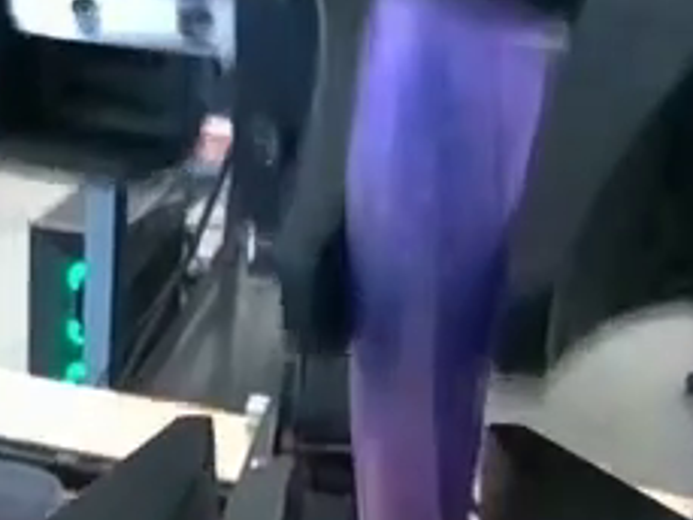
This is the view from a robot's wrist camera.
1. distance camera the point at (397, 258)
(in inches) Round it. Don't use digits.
three inches
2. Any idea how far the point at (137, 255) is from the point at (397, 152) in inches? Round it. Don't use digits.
sixty-eight inches
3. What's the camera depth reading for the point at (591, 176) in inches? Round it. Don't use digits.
four inches
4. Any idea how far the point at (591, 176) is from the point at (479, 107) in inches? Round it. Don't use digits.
one inch
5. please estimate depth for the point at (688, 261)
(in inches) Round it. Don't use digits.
five inches
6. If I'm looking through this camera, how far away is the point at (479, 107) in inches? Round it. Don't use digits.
three inches
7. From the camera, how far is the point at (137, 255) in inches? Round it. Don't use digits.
sixty-nine inches
